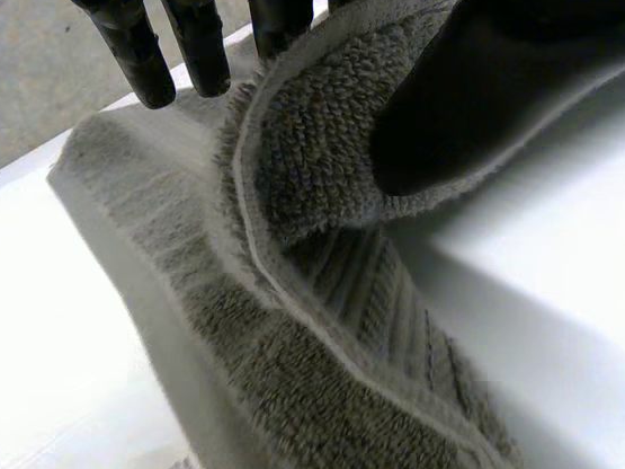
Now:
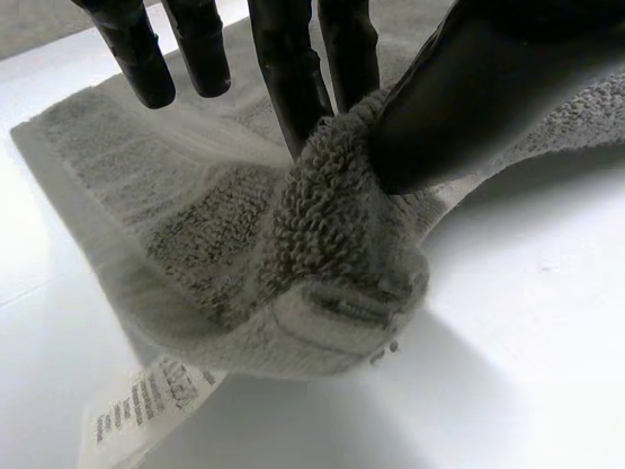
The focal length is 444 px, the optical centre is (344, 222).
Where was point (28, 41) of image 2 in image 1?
[66, 120]
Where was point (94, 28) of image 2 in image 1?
[126, 97]
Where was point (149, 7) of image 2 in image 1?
[177, 66]
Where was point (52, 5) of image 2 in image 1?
[84, 81]
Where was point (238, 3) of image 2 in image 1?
hidden
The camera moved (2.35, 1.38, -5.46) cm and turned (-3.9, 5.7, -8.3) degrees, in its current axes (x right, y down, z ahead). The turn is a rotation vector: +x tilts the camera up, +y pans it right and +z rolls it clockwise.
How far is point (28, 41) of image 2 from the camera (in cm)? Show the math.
In image 1: (66, 120)
Lens distortion: small
Without the rotation = (66, 120) rotated by (3.9, -5.7, 8.3) degrees = (15, 33)
Parallax in x = 15 − 28 = -13 px
Pixels from centre = 15 − 344 = -329 px
Depth = (focal length × move right − pixels from centre × move ahead) ÷ parallax = (444 × 2.35 − (-329) × (-5.46)) ÷ (-13) = (1043.4 − 1796.34) ÷ (-13) = -752.94 ÷ (-13) = 57.9 cm
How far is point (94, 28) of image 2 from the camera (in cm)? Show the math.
In image 1: (126, 97)
Lens distortion: small
Without the rotation = (126, 97) rotated by (3.9, -5.7, 8.3) degrees = (87, 19)
Parallax in y = 19 − 28 = -9 px, too small to triangulate
Depth by eye ≈ 61.2 cm
